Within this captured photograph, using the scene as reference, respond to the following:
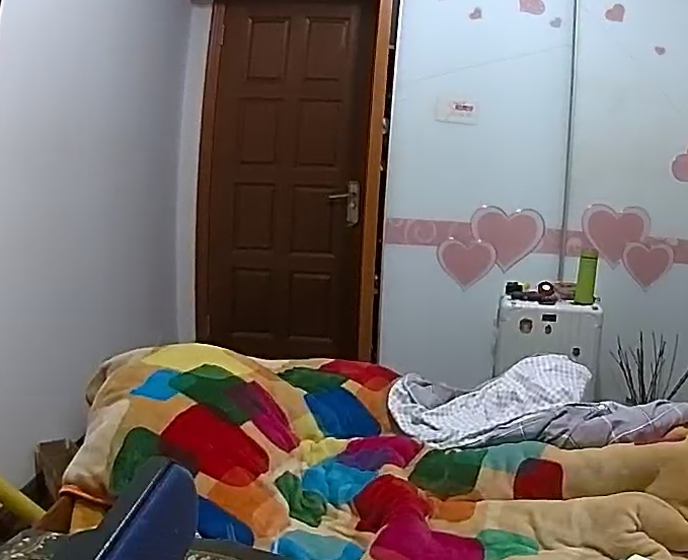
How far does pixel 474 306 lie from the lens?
7.861 ft

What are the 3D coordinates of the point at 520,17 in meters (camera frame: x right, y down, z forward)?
(0.659, -1.036, 2.227)

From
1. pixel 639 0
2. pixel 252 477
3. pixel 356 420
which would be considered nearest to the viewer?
pixel 252 477

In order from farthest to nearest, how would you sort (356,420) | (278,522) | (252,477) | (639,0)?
(639,0) → (356,420) → (252,477) → (278,522)

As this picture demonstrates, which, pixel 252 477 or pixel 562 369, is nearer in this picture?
pixel 252 477

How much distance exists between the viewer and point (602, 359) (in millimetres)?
2303

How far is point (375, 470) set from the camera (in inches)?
40.97

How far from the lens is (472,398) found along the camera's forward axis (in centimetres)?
130.5

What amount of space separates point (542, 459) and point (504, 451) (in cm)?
7.0

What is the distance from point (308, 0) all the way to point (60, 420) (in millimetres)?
2227

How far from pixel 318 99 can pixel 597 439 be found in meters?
2.357

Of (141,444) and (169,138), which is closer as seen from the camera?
(141,444)

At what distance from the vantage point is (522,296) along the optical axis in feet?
6.951

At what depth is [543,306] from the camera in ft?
6.675

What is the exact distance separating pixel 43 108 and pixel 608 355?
2.248m

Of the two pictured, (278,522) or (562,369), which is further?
(562,369)

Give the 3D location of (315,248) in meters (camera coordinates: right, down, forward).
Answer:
(-0.140, -0.156, 3.065)

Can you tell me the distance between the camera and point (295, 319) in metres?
3.125

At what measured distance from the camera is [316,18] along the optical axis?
114.97 inches

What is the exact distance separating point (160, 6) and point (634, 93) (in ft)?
6.821

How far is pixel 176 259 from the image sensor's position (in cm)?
315.4

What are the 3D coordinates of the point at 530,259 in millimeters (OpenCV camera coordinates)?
(720, -82, 2346)

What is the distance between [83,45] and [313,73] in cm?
127.8
